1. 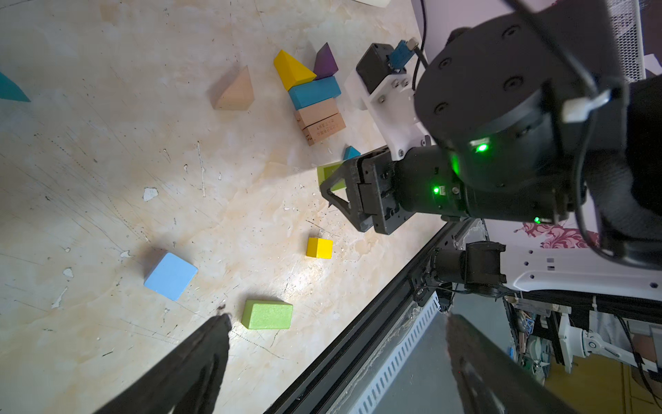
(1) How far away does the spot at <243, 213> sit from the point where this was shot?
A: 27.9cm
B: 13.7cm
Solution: A
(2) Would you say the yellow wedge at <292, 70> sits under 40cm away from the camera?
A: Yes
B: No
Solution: A
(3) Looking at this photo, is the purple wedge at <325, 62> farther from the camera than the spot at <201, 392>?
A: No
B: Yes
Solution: B
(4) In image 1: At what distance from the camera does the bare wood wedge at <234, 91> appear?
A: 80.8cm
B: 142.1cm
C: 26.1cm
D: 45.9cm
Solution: C
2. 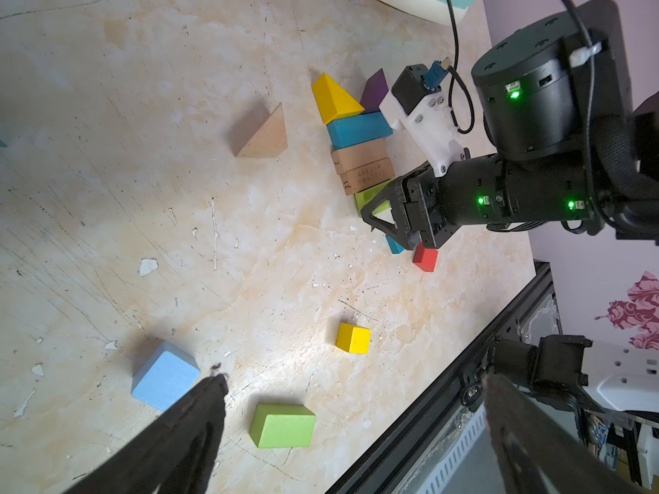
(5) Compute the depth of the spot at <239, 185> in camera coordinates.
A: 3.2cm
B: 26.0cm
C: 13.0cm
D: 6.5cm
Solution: B
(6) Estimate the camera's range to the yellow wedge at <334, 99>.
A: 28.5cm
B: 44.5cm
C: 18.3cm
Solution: A
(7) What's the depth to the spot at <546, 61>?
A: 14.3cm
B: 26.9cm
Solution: A
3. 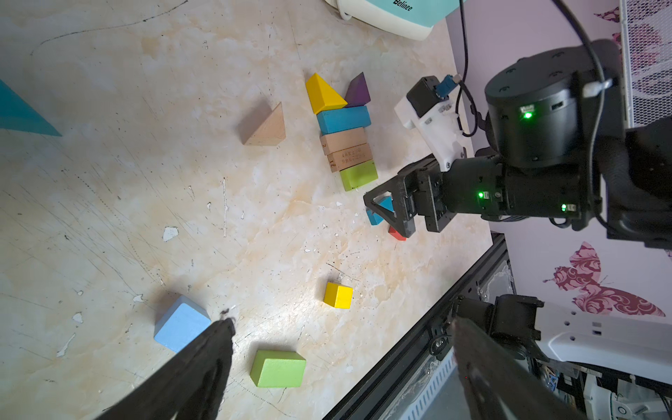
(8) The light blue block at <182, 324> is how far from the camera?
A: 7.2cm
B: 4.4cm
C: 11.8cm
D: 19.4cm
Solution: D
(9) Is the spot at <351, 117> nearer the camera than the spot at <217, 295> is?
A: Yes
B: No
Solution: B
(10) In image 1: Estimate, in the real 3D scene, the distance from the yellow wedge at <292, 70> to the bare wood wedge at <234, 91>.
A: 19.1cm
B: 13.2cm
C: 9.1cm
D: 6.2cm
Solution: C
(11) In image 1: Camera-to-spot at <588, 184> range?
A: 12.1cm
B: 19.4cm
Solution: A
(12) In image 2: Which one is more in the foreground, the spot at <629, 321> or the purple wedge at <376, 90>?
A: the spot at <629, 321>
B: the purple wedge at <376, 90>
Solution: B
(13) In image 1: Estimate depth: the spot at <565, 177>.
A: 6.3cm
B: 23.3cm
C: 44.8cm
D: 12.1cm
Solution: D
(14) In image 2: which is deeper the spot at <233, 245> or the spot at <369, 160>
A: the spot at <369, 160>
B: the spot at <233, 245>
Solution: A
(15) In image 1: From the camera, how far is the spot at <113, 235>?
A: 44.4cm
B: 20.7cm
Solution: B
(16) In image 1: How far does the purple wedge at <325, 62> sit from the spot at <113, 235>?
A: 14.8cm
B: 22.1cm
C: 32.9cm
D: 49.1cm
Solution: C
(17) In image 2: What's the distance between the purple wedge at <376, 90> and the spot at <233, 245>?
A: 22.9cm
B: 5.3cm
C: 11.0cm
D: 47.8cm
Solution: A
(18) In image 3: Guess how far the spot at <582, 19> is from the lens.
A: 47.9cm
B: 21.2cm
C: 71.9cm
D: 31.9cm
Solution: A
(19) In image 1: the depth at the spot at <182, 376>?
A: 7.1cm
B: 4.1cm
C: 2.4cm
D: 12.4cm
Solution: A
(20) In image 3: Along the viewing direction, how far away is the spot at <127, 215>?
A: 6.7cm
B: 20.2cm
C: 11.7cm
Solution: B
